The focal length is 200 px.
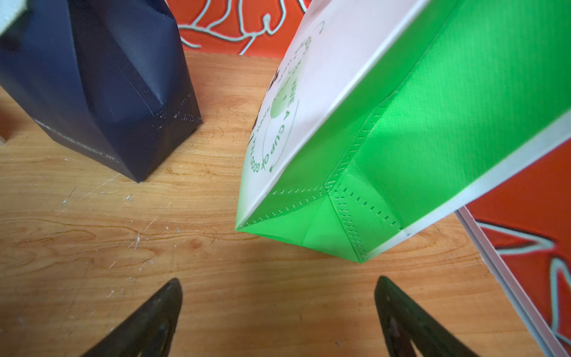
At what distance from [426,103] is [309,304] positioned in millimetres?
142

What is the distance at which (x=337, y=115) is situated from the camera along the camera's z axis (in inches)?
2.97

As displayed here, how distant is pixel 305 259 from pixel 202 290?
83 millimetres

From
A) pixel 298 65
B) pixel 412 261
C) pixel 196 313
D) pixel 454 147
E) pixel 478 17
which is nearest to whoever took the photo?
pixel 478 17

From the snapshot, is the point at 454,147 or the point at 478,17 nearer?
the point at 478,17

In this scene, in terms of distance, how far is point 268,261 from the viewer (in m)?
0.165

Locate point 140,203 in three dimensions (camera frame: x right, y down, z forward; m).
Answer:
(-0.126, 0.025, 0.182)

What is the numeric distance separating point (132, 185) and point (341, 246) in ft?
0.651

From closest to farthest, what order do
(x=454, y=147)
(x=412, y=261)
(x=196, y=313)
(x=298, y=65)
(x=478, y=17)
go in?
(x=478, y=17) < (x=454, y=147) < (x=298, y=65) < (x=196, y=313) < (x=412, y=261)

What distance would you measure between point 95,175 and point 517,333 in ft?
1.248

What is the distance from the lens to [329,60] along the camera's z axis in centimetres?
8.5

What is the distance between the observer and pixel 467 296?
0.166m

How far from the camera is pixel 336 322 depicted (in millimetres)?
145

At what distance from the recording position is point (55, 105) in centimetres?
14.3

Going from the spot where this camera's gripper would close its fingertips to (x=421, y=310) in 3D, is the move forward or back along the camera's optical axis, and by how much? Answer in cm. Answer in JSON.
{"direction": "back", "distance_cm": 2.5}

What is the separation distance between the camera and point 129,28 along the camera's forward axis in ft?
0.452

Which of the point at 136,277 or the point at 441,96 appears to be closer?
the point at 441,96

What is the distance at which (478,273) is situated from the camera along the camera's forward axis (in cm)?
17.8

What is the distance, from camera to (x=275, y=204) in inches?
4.84

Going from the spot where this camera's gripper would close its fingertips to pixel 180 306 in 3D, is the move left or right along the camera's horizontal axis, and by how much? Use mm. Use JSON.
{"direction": "left", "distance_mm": 48}

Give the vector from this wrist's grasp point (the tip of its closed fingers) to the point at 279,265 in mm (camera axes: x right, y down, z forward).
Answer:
(0, 19, 70)

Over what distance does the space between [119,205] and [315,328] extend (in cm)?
18.9

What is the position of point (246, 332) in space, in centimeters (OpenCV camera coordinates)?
(-2.2, 10.1, 13.7)

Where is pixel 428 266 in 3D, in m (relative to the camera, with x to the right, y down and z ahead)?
(0.133, 0.077, 0.177)

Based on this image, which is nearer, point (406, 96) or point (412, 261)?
point (406, 96)

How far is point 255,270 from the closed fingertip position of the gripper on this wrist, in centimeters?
7.1

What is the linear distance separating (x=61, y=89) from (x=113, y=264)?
11.8cm
